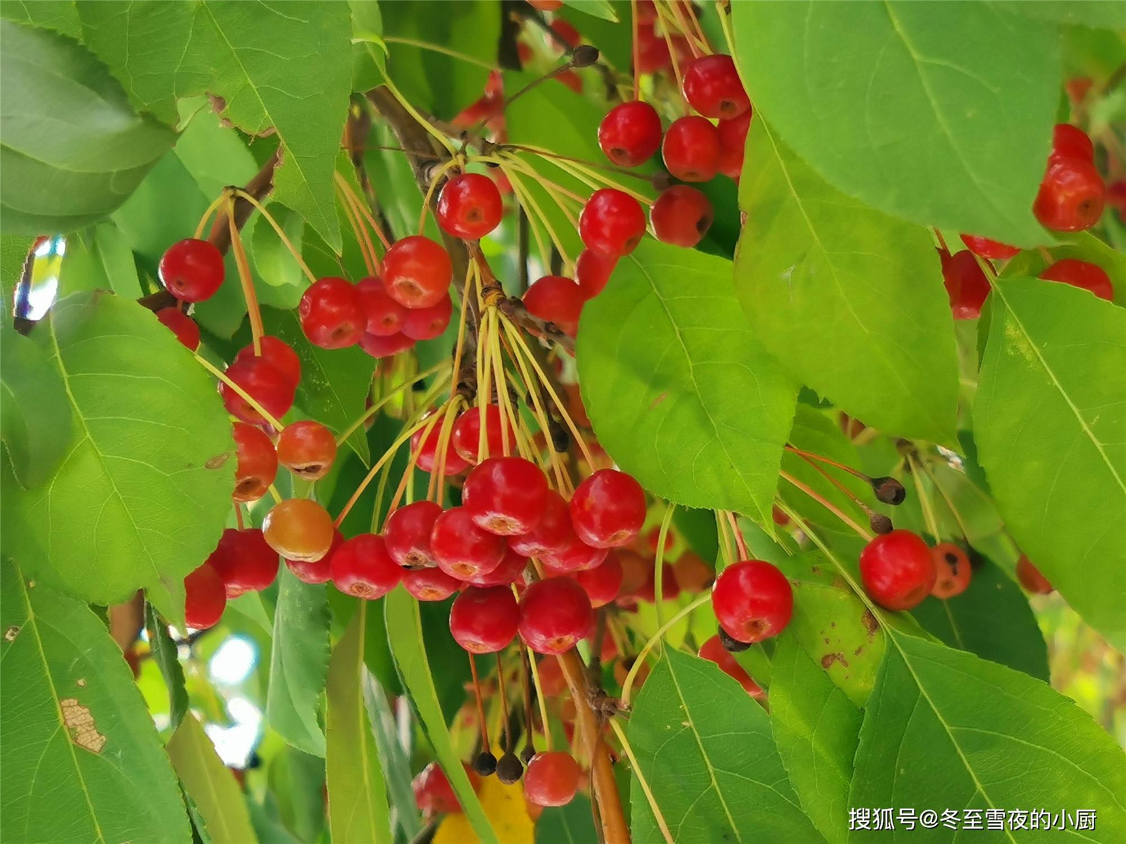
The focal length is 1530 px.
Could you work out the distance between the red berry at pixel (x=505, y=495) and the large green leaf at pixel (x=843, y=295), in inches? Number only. 1.9
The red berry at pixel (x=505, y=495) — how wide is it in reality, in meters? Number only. 0.010
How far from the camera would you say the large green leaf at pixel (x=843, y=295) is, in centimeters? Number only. 17.8
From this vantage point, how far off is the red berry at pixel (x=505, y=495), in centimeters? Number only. 19.1
